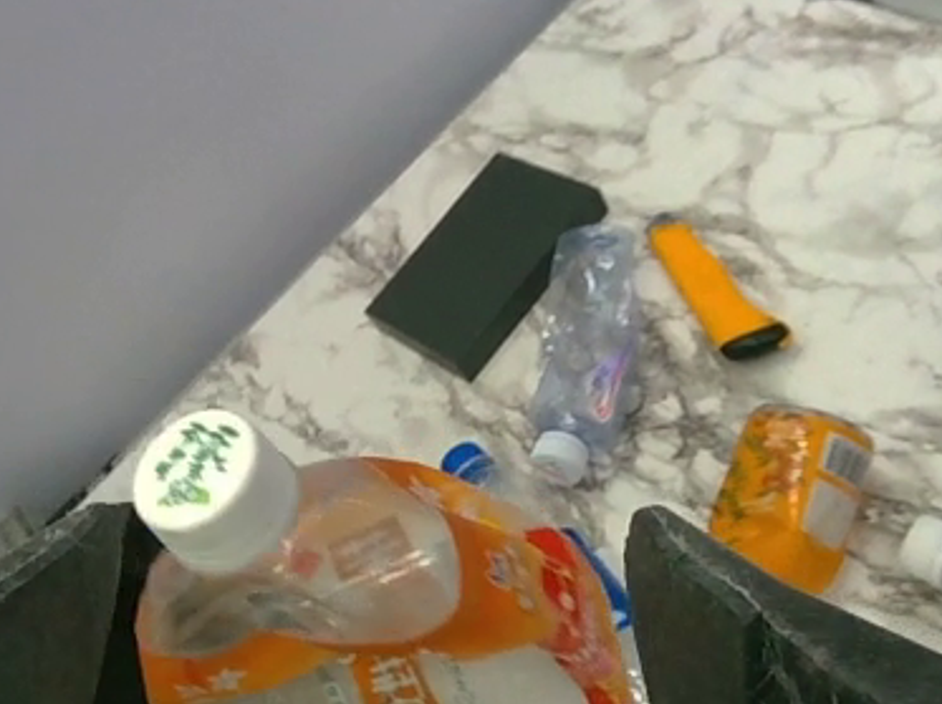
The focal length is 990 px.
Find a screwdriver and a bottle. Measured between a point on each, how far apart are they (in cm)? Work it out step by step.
Screwdriver: pixel (743, 329), depth ≈ 56.9 cm
Bottle: pixel (582, 404), depth ≈ 58.3 cm
Difference across the image ≈ 10.1 cm
Depth difference = 58.3 - 56.9 = 1.4 cm
Total distance = √(difference across the image² + depth difference²) = √(10.1² + 1.4²) = 10.2 cm
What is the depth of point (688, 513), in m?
0.555
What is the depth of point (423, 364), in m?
0.699
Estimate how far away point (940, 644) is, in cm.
46.5
